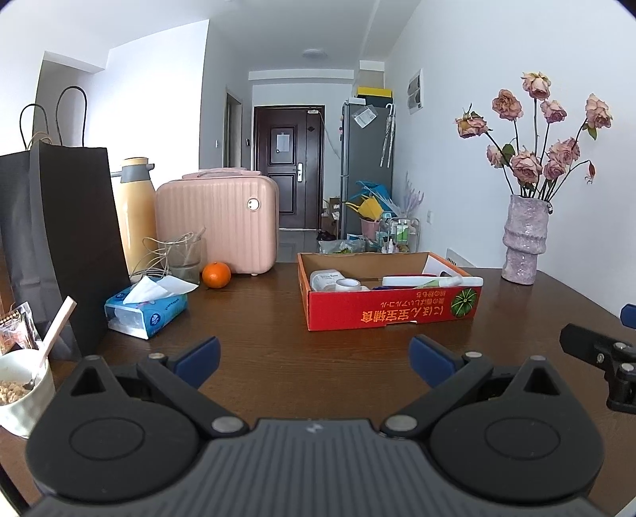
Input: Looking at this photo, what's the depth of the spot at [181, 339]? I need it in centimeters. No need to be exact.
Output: approximately 44 centimeters
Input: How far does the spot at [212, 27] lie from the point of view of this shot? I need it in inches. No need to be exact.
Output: approximately 91 inches
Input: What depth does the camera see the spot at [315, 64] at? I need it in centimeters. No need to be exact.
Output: approximately 383 centimeters
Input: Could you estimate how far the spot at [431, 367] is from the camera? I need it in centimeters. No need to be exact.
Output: approximately 11 centimeters
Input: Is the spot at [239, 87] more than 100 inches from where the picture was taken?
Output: yes
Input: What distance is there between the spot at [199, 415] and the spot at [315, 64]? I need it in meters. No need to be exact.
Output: approximately 4.89 meters
